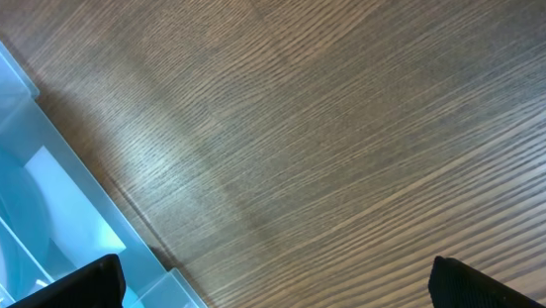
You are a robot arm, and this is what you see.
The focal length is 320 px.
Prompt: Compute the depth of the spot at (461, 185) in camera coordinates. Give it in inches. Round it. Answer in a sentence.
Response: The image puts the spot at (461, 185) at a depth of 9 inches.

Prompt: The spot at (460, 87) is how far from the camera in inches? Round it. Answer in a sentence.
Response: The z-distance from the camera to the spot at (460, 87) is 9 inches.

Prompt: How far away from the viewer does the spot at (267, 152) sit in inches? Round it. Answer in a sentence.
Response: The spot at (267, 152) appears at a camera distance of 10 inches.

